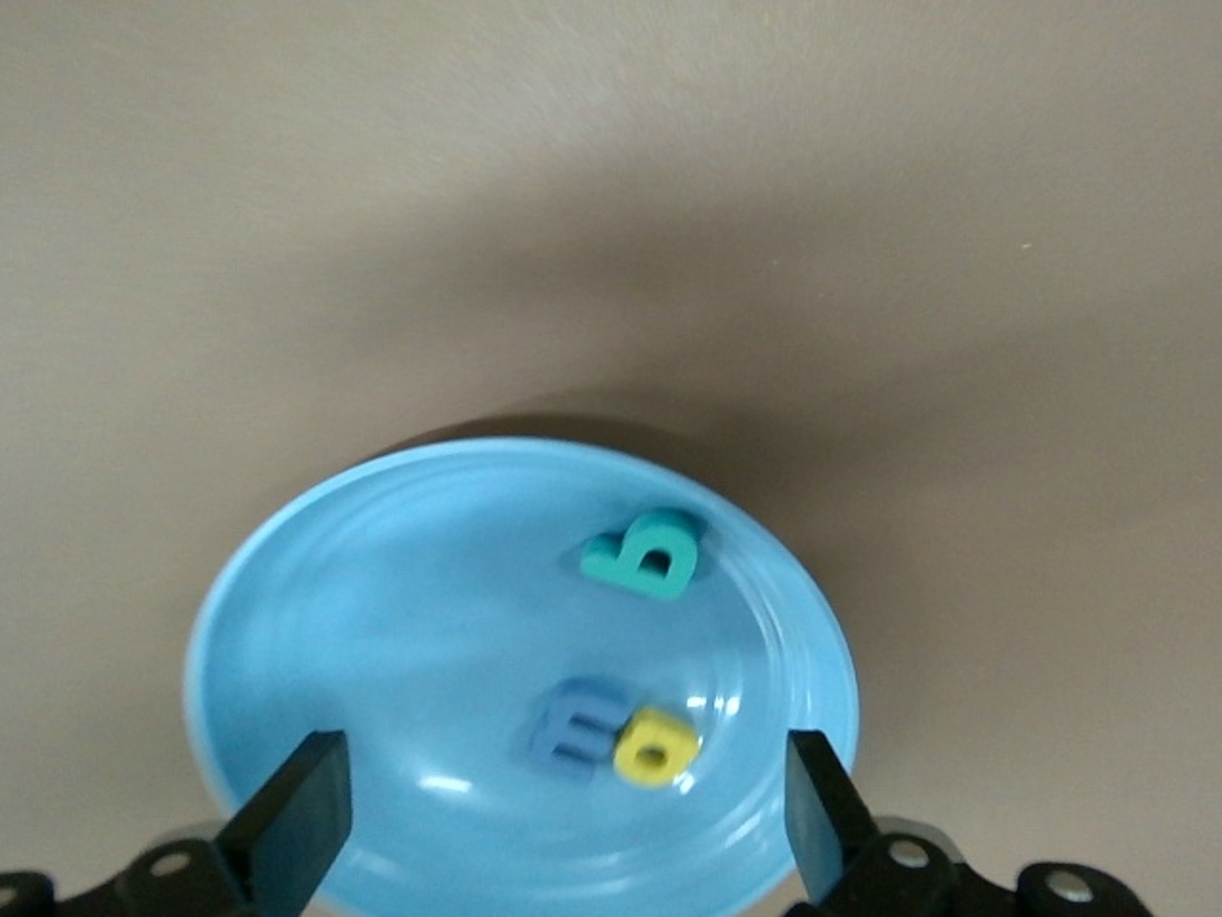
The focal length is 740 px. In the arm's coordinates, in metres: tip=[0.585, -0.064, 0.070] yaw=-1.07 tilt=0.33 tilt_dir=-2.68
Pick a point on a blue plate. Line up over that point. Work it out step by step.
Blue plate: at (363, 633)
Spot straight below the gripper: (584, 586)
Error right in the picture ≈ -0.069 m
Error up in the picture ≈ -0.015 m
Picture right, in the arm's axes = (cos(yaw), sin(yaw)) = (cos(-1.07), sin(-1.07)) = (0.480, -0.877)
Picture up, in the arm's axes = (-sin(yaw), cos(yaw)) = (0.877, 0.480)
Move = error right × picture right + error up × picture up = -0.069 × (0.480, -0.877) + (-0.015) × (0.877, 0.480) = (-0.046, 0.053) m
Target = tip + move = (0.585, -0.064) + (-0.046, 0.053) = (0.539, -0.011) m
Distance to move = √((-0.046)² + 0.053²) = 0.070 m
Lined up before the move (within 0.02 m)? 0.070 ≥ 0.02, so no
